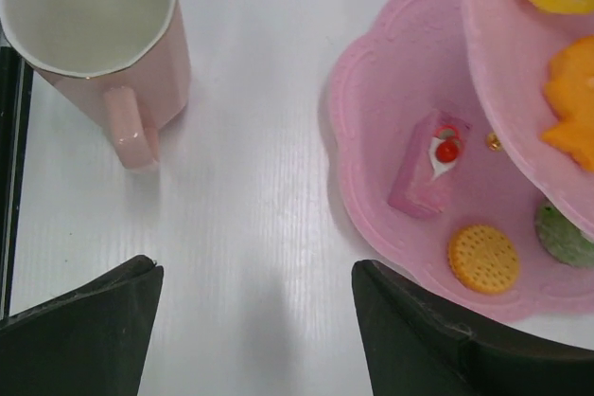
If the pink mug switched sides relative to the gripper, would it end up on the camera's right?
yes
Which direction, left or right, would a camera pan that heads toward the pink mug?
left
